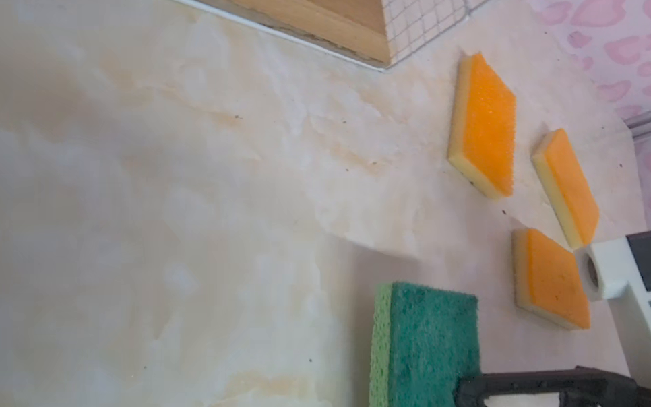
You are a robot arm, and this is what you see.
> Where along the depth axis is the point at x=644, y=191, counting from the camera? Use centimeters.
81.2
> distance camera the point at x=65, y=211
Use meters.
0.190
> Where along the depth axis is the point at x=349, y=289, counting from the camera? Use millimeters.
279
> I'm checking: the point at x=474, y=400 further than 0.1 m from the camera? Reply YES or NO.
YES
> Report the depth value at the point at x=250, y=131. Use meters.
0.259
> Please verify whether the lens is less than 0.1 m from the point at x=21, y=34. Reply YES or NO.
NO
